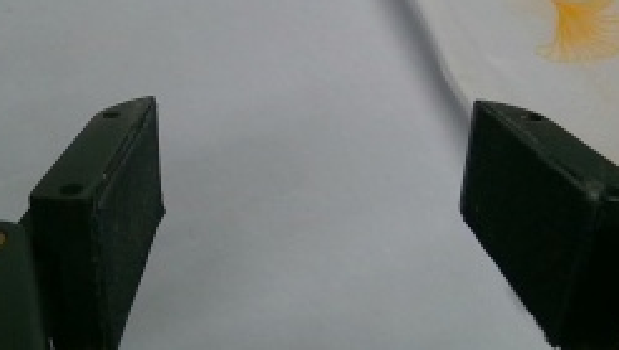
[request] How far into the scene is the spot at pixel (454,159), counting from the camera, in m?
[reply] Approx. 0.187 metres
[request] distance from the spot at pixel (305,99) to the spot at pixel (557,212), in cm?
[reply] Approx. 10.8 centimetres
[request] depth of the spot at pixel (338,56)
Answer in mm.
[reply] Approx. 187 millimetres
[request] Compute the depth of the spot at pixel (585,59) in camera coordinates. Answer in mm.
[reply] Approx. 217 millimetres
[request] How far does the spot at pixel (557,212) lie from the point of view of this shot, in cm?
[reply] Approx. 8.0 centimetres
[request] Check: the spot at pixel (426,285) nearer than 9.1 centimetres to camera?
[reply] No
